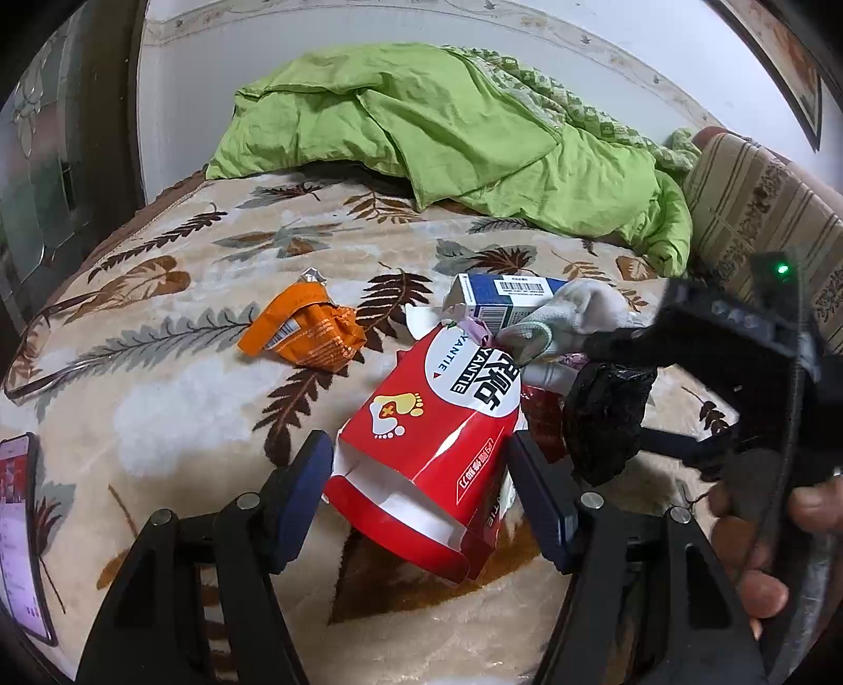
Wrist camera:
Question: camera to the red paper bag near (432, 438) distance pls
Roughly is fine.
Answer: About 0.10 meters.

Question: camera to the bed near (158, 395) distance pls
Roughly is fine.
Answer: About 0.17 meters.

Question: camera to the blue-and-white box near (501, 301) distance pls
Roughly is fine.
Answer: About 0.23 meters.

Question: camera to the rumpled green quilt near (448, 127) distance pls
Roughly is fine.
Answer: About 0.42 meters.

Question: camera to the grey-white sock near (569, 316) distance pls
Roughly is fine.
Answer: About 0.19 meters.

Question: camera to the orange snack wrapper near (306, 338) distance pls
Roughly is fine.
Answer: About 0.20 meters.

